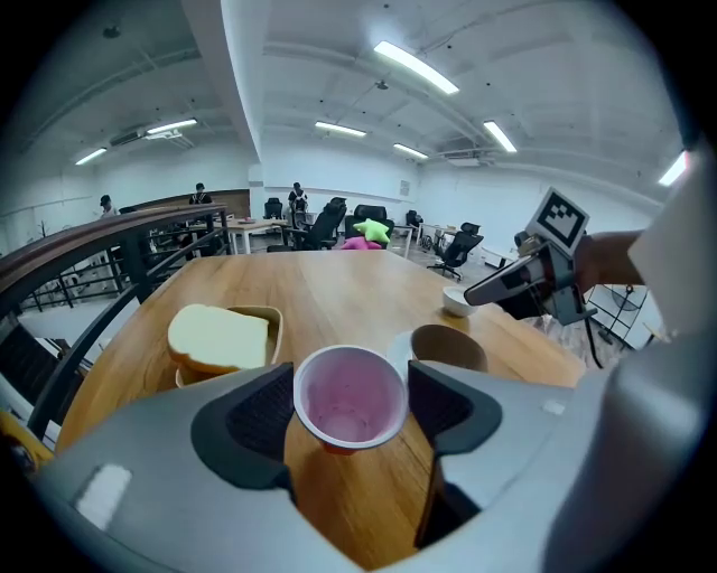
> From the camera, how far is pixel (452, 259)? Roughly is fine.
~9 feet.
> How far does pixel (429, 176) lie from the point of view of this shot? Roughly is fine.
~18 feet.
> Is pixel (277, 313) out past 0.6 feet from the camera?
Yes.
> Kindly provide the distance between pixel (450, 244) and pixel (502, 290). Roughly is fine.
~9 feet.
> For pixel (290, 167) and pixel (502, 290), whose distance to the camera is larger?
Pixel (290, 167).
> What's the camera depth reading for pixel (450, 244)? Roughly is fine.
~8 feet.
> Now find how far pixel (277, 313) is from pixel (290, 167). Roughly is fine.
~18 feet.
